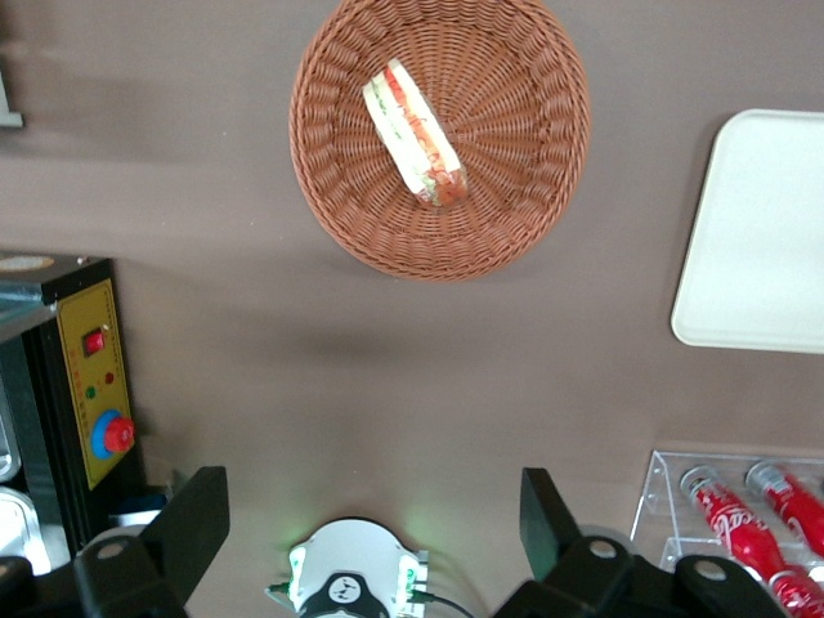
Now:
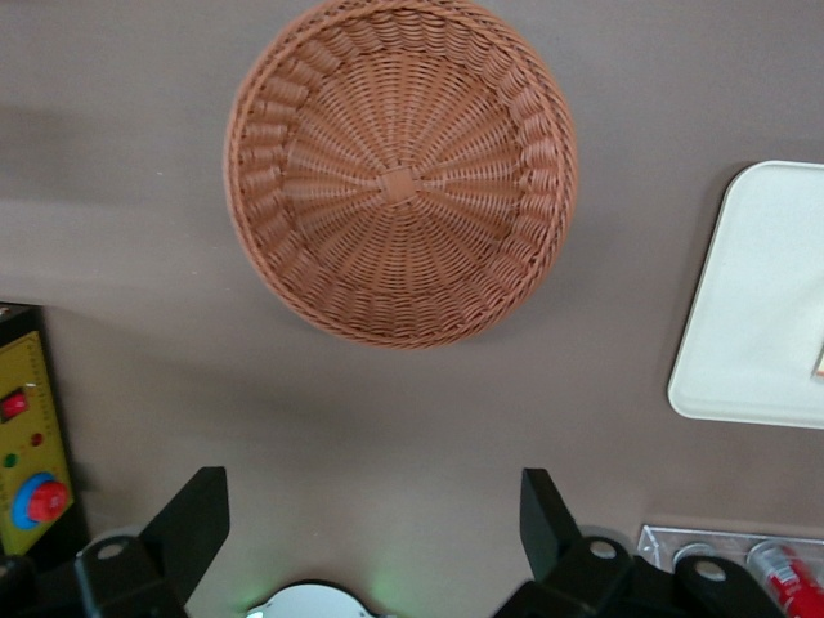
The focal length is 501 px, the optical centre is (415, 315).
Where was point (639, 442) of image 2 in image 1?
[647, 371]
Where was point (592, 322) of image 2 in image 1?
[604, 259]
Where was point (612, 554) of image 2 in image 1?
on the gripper
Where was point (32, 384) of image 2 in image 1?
[107, 326]
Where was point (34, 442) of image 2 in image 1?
[107, 380]
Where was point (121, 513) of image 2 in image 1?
[176, 456]
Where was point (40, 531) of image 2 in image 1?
[112, 463]
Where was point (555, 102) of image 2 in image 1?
[571, 58]
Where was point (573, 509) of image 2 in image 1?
[590, 438]
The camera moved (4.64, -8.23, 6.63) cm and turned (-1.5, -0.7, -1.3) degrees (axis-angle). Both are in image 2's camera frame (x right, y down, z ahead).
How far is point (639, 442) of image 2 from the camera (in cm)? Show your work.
Same point in image 1: (647, 371)
Lens distortion: small
With the camera's turn undone = (647, 371) rotated by (1.5, 0.7, 1.3) degrees = (653, 363)
Parallax in y = 363 - 442 = -79 px
Pixels from centre = 363 - 315 = 48 px
Depth = (focal length × move down - pixels from centre × move ahead) / parallax = (501 × (-8.23) - 48 × 6.63) / (-79) = (-4123.23 - 318.24) / (-79) = -4441.47 / (-79) = 56.2 cm
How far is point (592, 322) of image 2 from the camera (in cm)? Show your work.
Same point in image 1: (604, 259)
Lens distortion: small
With the camera's turn undone = (604, 259) rotated by (1.5, 0.7, 1.3) degrees = (613, 250)
Parallax in y = 250 - 322 = -72 px
Pixels from centre = 250 - 315 = -65 px
Depth = (focal length × move down - pixels from centre × move ahead) / parallax = (501 × (-8.23) - (-65) × 6.63) / (-72) = (-4123.23 - (-430.95)) / (-72) = -3692.28 / (-72) = 51.3 cm
